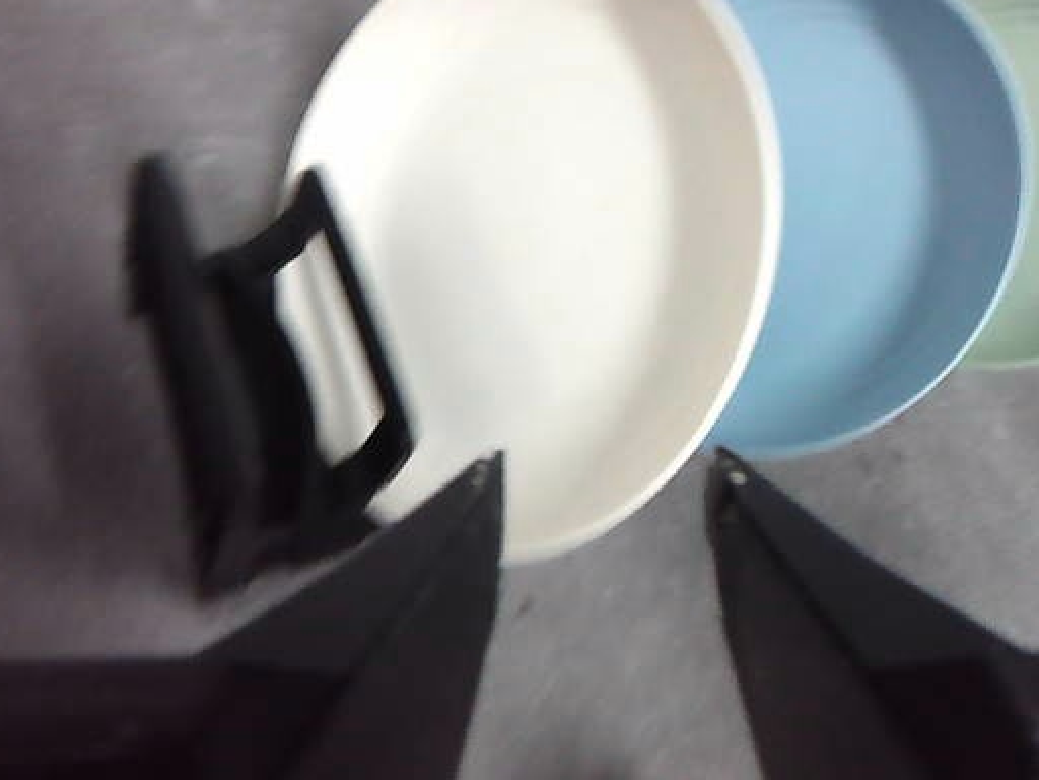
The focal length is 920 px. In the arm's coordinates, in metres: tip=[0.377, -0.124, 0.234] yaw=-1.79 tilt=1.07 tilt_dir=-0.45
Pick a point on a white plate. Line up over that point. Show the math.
White plate: pixel (542, 212)
Where the gripper would land: (337, 776)
Offset right in the image ~ 0.023 m
Offset up in the image ~ 0.159 m
Image right, in the arm's axes = (cos(yaw), sin(yaw)) = (cos(-1.79), sin(-1.79)) = (-0.217, -0.976)
Image up, in the arm's axes = (-sin(yaw), cos(yaw)) = (0.976, -0.217)
Move = offset right * image right + offset up * image up = 0.023 * (-0.217, -0.976) + 0.159 * (0.976, -0.217) = (0.150, -0.057) m
Target = tip + move = (0.377, -0.124) + (0.150, -0.057) = (0.527, -0.181) m
Distance to move = sqrt(0.150**2 + (-0.057)**2) = 0.160 m
Lined up before the move (within 0.02 m)? 0.160 >= 0.02, so no
